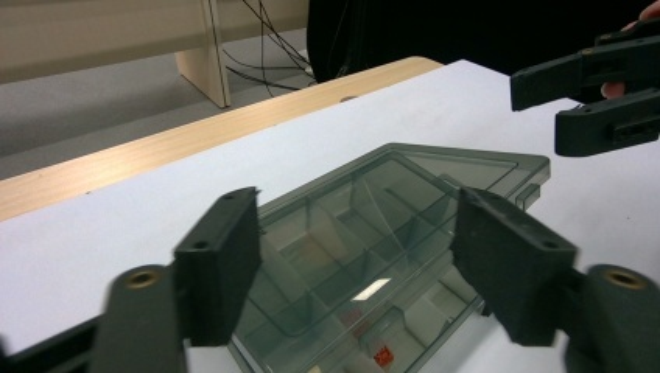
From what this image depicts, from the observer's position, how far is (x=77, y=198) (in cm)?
29.8

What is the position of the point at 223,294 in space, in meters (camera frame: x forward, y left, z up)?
(0.077, 0.024, -0.024)

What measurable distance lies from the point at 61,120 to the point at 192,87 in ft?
2.165

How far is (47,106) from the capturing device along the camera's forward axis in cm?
173.3

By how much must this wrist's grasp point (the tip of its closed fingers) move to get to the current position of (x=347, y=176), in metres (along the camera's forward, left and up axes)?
(0.165, -0.005, 0.016)

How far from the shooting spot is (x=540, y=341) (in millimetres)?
67

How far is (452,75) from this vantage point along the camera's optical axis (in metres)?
0.555

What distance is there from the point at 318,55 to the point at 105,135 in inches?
41.25

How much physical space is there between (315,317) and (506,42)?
1.143 m

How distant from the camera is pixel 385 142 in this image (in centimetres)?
39.3

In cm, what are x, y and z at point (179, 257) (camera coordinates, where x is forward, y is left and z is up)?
(7.4, 3.3, -1.5)

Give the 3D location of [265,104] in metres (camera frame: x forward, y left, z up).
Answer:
(0.487, 0.093, 0.119)

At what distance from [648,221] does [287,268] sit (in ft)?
1.137

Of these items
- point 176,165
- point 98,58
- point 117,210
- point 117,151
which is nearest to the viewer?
point 117,210

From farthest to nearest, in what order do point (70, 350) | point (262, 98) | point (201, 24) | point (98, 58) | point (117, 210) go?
point (262, 98) > point (201, 24) > point (98, 58) > point (117, 210) > point (70, 350)

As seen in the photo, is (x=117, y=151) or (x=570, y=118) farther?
(x=117, y=151)

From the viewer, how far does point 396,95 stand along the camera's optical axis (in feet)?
1.589

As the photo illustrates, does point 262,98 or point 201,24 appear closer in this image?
point 201,24

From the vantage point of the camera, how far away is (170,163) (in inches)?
13.40

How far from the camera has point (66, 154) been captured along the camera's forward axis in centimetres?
142.1

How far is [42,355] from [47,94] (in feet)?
7.768

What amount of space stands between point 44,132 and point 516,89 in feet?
6.447

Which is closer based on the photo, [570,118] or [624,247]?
[570,118]

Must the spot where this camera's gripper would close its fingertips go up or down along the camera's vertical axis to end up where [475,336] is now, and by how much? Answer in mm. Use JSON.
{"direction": "down", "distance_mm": 91}

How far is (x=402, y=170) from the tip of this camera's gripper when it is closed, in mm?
178

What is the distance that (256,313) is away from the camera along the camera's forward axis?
0.623 feet

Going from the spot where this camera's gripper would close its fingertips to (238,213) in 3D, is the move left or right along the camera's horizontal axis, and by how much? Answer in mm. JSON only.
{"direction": "left", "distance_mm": 34}
